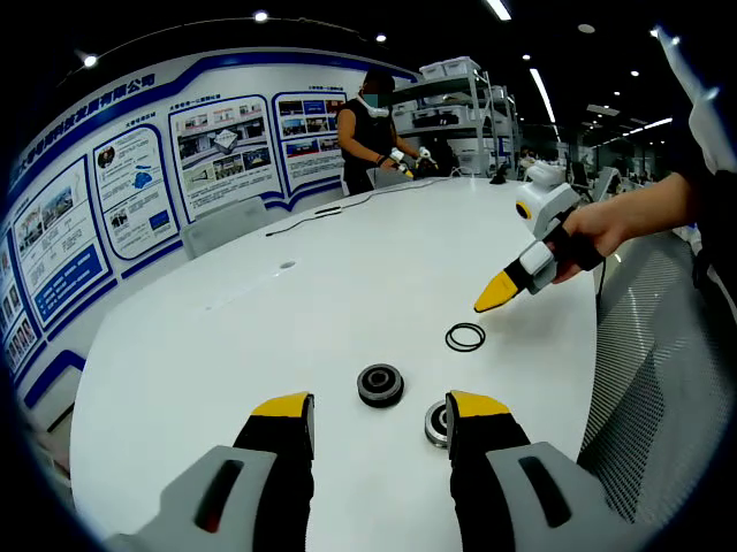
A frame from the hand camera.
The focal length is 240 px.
Is the spot at [411, 294] further back in the scene than the spot at [237, 197]? Return a boolean.
False
What's the depth of the spot at [343, 78] in this frame?
About 82.3 inches
Please report how much more distance separates the camera from the spot at [317, 136] than from the spot at [294, 258].
About 62.5 inches
How much distance separates the camera from the spot at [380, 372]?
About 8.6 inches
Tell me how far into the scene the spot at [196, 313] sits, measured from the camera.
About 16.0 inches
From the spot at [380, 372], how far is the spot at [294, 258]?
About 17.3 inches
